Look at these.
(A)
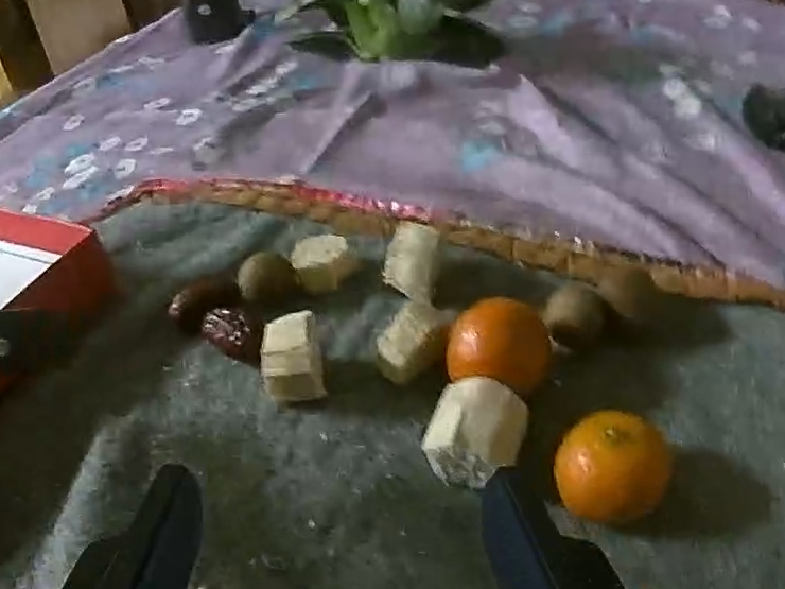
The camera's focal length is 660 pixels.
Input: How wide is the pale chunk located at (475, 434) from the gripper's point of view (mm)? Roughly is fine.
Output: approx. 28 millimetres
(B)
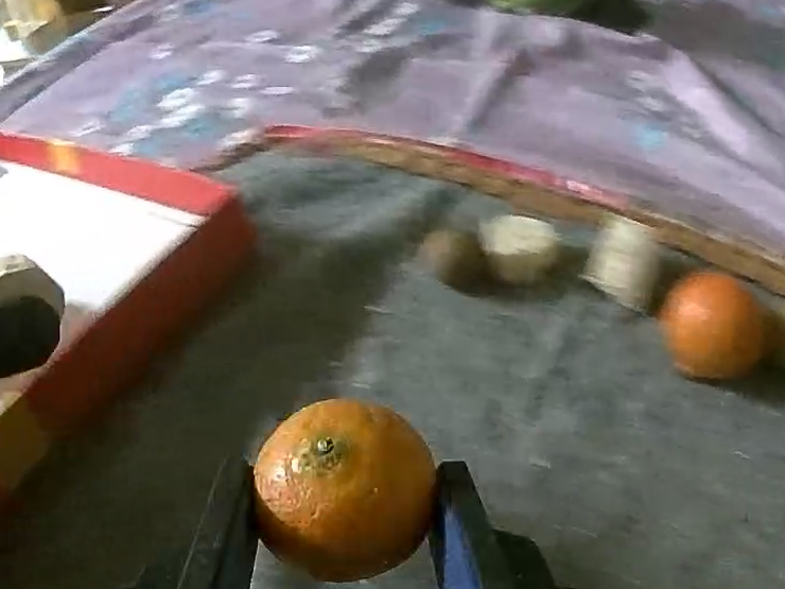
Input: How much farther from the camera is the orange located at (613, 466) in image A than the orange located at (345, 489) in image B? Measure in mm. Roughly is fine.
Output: 56 millimetres
